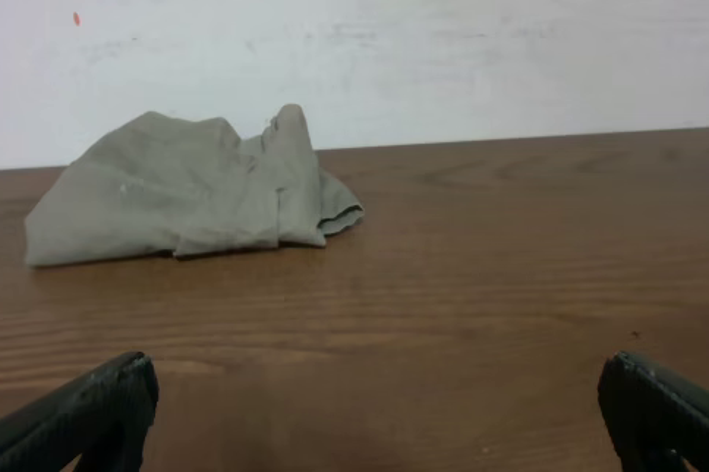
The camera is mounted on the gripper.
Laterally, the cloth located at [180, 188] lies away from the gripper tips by 185 millimeters to the left.
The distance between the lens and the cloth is 435 millimeters.
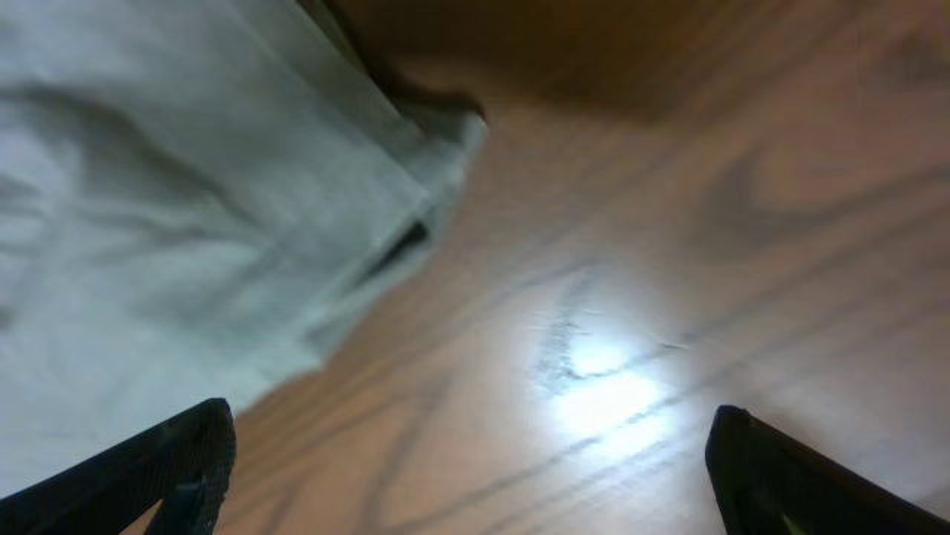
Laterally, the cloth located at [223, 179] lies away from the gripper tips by 112 millimeters to the left.
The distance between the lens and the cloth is 216 millimeters.
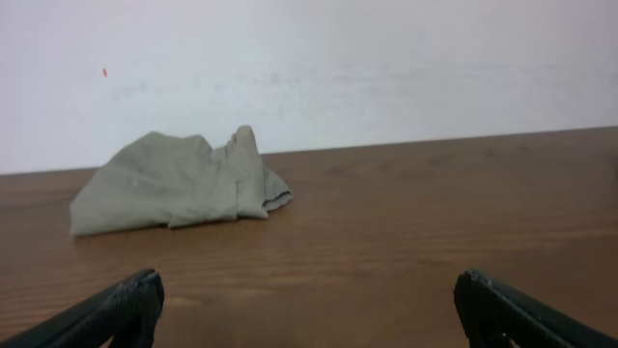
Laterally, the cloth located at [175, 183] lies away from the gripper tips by 191 millimeters to the left.
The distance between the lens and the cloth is 438 millimeters.
